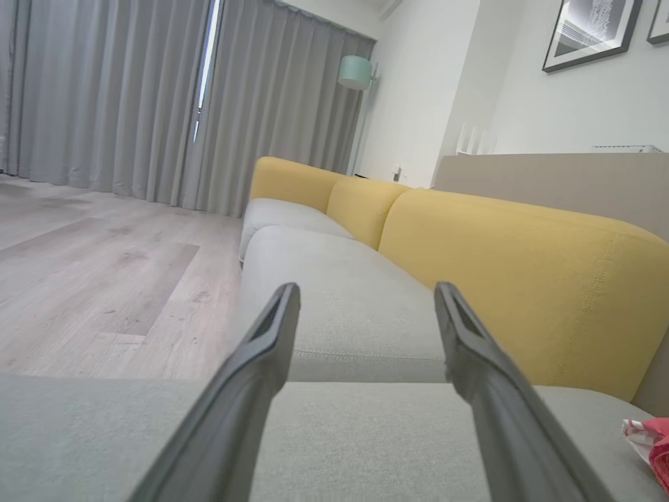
I want to know how far the point at (230,242) is from the camera. [meters]
Answer:
2.46 m
What's the length of the vector from the point at (56,196) to the point at (102,91) (meters)?
Answer:
1.07 m
For this image, is the point at (573,176) less than 0.5 m away from the camera?
Answer:
no
Estimate depth: the point at (408,24). [meters]
Answer:
2.69 m
From the camera, how far is the point at (51,458) (meters)?
Answer:
0.24 m
